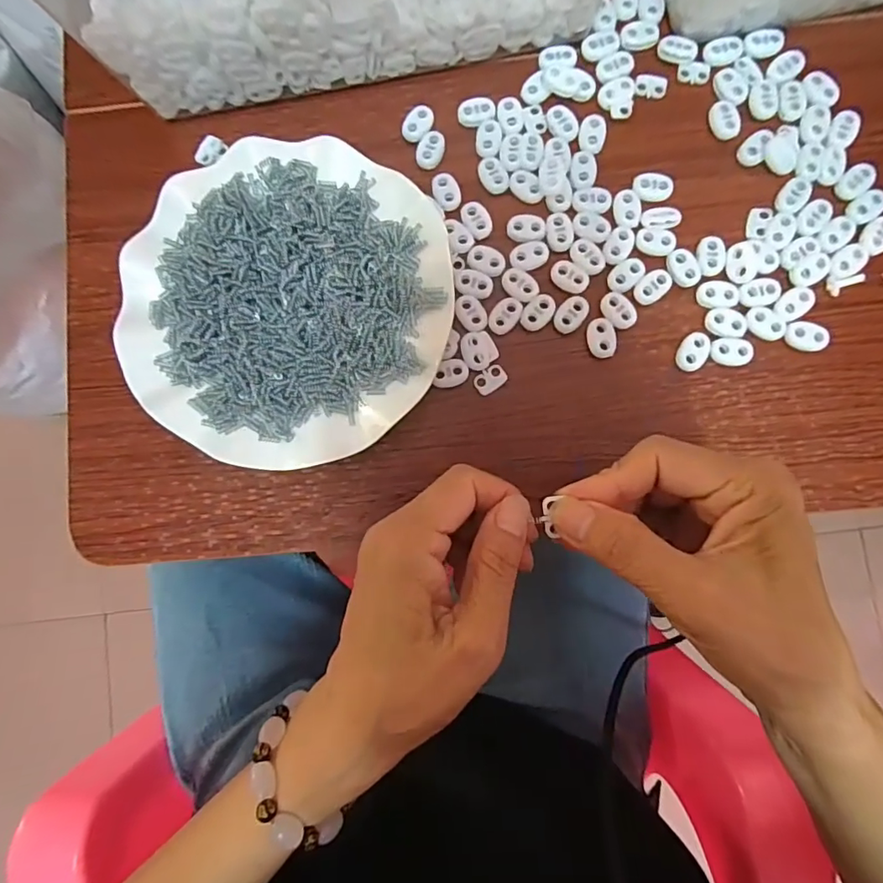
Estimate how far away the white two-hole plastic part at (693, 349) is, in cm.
29.0
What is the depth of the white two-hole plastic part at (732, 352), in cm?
28.7
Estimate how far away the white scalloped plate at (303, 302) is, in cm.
29.4
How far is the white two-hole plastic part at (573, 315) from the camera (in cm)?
29.4
